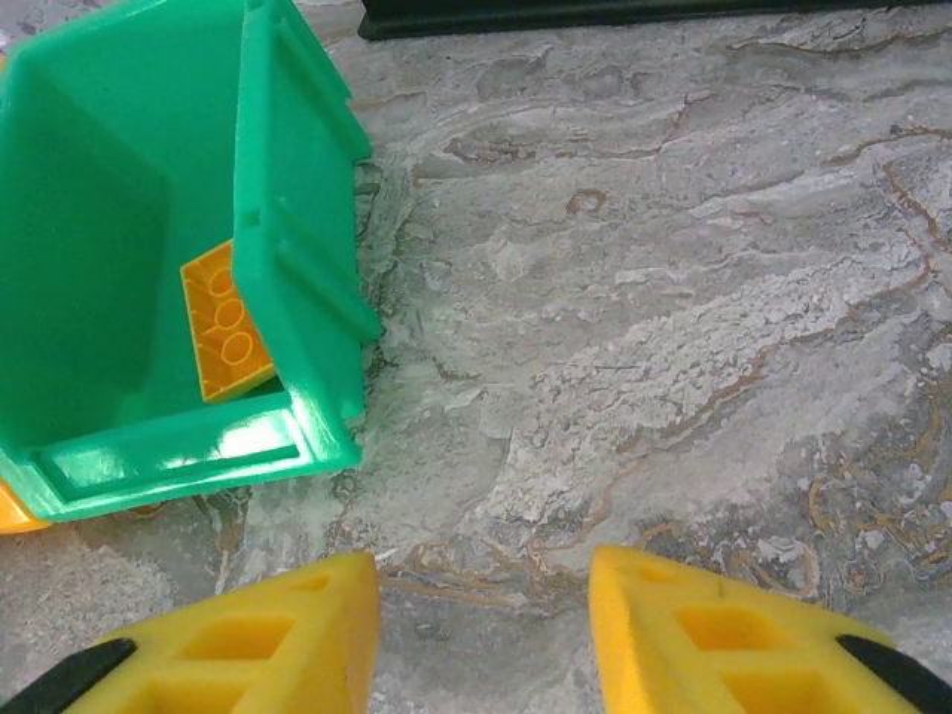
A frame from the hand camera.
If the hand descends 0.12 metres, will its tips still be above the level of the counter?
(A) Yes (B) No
(B) No
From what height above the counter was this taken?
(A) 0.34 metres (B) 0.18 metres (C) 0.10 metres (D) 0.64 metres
(B) 0.18 metres
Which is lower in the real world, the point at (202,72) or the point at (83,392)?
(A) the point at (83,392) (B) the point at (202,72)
(A) the point at (83,392)
